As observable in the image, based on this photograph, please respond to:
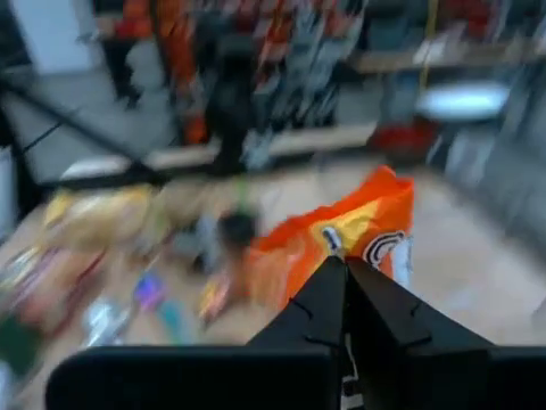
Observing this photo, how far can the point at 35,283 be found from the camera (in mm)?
438

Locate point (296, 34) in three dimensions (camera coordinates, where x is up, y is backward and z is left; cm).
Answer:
(100.1, -216.1, -14.1)

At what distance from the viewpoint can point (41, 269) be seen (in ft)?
1.490

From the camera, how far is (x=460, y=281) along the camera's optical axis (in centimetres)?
41.9

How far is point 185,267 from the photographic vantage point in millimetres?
492

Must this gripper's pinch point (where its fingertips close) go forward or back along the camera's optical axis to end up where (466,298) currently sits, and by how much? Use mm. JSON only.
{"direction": "forward", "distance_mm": 288}

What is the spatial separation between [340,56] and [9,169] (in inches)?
80.05

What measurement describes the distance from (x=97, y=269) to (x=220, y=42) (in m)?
0.348

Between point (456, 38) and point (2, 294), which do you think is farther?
point (456, 38)

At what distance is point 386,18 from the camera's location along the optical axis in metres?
2.127

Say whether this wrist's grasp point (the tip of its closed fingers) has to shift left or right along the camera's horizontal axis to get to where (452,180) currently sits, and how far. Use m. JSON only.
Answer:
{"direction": "right", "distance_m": 0.293}

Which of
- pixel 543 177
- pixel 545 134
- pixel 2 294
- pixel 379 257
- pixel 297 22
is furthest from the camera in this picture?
pixel 545 134

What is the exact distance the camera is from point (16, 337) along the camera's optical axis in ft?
1.169

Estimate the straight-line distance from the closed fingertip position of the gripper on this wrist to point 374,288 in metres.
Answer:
0.028

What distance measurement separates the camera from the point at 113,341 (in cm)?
40.2

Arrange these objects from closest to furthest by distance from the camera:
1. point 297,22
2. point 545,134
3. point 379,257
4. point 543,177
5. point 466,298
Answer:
point 379,257, point 466,298, point 297,22, point 543,177, point 545,134

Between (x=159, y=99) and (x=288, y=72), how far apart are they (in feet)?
3.459

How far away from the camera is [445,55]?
216.3 centimetres

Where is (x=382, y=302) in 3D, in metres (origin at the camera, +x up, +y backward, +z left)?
(-0.020, -0.072, -0.022)

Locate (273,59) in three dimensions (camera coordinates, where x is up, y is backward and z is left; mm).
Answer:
(882, -2247, -8)

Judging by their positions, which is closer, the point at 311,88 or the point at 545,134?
the point at 311,88

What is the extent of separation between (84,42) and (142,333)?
4.953 metres

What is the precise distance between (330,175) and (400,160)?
134 millimetres

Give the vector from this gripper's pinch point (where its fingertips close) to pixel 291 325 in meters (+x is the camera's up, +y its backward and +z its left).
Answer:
(-0.001, 0.043, 0.018)

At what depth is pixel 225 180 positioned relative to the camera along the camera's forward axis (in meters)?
0.725

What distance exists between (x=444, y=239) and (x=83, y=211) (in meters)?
0.525

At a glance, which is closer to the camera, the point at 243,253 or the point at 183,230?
the point at 243,253
